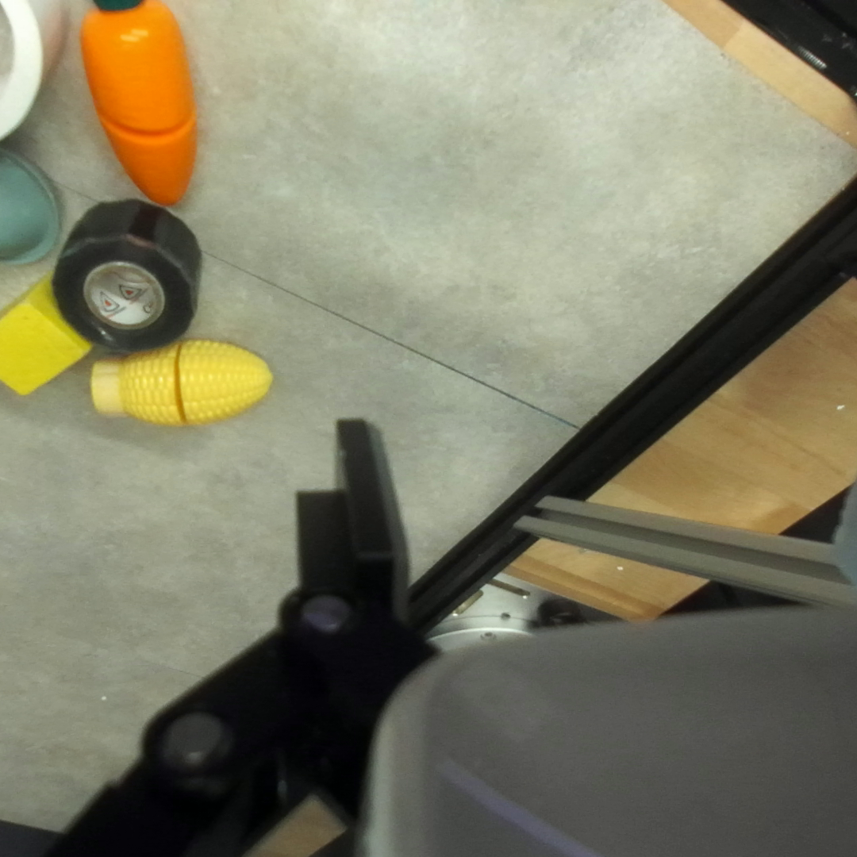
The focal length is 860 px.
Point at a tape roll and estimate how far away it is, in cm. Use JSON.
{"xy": [130, 257], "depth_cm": 32.2}
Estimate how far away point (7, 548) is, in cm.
50.5
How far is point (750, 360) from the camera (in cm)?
36.9
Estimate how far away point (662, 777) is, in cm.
6.8
